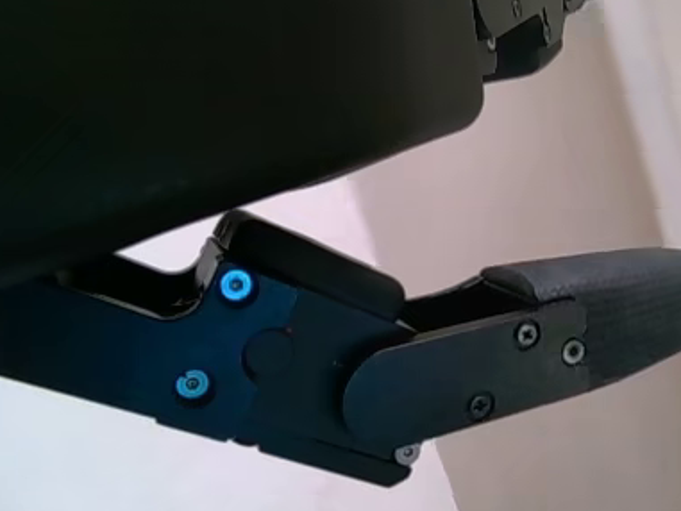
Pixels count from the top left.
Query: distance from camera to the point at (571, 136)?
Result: 45.3 cm or so.
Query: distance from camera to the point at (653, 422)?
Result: 48.4 cm or so.
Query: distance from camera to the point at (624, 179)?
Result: 45.0 cm or so.
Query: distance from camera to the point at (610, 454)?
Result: 49.4 cm or so.
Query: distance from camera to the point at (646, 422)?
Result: 48.5 cm or so.
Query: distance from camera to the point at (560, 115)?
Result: 45.1 cm or so.
